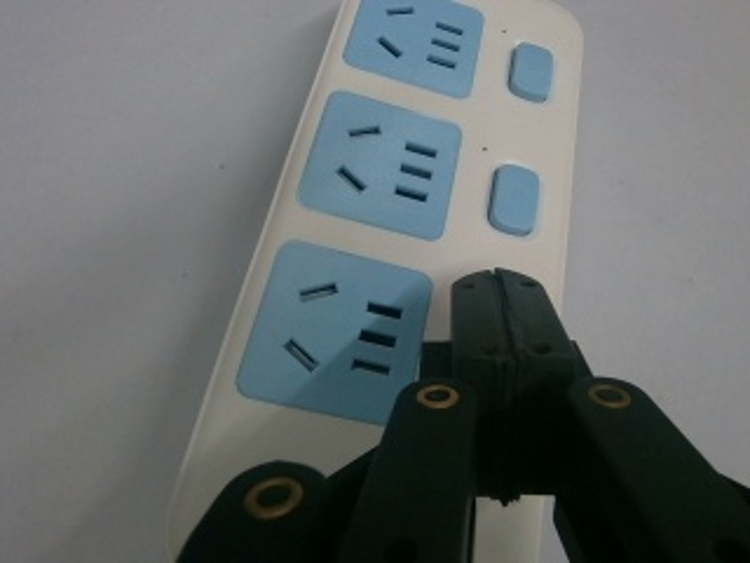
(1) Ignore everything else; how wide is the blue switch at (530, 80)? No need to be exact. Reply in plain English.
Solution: Probably around 1 centimetre.
